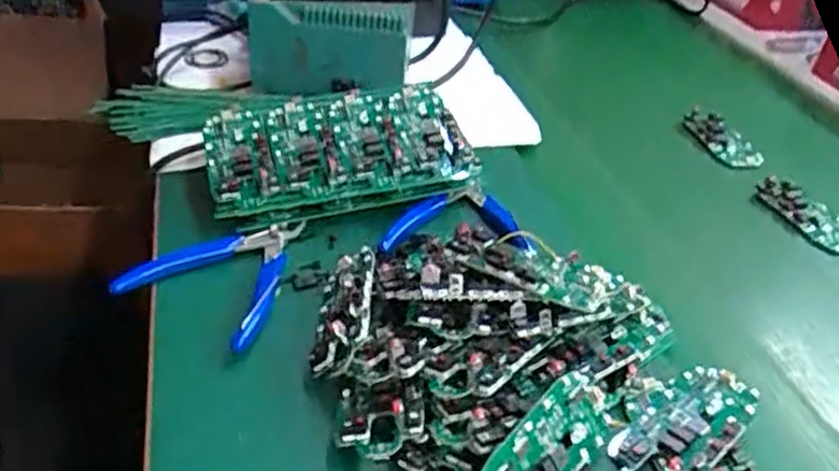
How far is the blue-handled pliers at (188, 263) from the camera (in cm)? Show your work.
Opposite edges: (112, 279), (251, 346)
True span parallel to the image plane ≈ 10.0 cm
Apparent span = sqrt((251 - 112)^2 + (346 - 279)^2) = 154 px
Focal length ≈ 710 px
Distance = focal length * true span / apparent span = 710 * 10.0 / 154 = 46.1 cm
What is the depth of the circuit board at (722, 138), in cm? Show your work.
Opposite edges: (690, 110), (755, 168)
True span parallel to the image plane ≈ 8.3 cm
Apparent span = sqrt((755 - 690)^2 + (168 - 110)^2) = 87 px
Distance = focal length * true span / apparent span = 710 * 8.3 / 87 = 67.7 cm
